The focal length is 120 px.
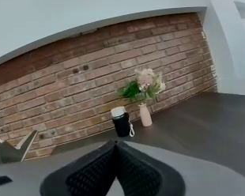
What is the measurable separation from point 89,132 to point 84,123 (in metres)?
0.07

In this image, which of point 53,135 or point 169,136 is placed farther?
point 53,135

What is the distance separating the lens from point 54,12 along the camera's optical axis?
20.61 inches

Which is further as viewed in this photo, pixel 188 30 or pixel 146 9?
pixel 188 30

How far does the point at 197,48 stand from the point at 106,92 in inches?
32.55

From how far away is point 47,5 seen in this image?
0.51 m

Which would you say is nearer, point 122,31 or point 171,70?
point 122,31

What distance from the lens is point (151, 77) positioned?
59.1cm

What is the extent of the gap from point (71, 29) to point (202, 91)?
1.07 meters

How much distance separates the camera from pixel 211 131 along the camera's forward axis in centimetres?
42.6

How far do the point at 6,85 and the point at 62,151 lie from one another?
2.038ft

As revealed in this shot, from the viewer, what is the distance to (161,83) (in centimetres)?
60.6

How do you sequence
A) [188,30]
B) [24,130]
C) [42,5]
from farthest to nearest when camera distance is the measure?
[188,30] > [24,130] > [42,5]

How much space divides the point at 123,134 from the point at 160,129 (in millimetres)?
199

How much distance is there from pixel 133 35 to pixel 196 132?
69.5 cm

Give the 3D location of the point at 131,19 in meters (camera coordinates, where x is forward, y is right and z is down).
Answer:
(0.683, 0.065, -0.515)

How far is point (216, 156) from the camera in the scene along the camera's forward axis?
0.31 meters

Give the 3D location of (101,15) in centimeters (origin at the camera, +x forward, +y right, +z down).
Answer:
(57.6, -11.7, -46.9)

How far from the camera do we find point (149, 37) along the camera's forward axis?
0.78 m

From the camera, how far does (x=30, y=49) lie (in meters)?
0.59

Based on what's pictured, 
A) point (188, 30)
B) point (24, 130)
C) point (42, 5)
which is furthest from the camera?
point (188, 30)

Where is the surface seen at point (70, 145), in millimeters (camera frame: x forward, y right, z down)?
(711, -326, 308)

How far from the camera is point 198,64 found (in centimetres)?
87.2
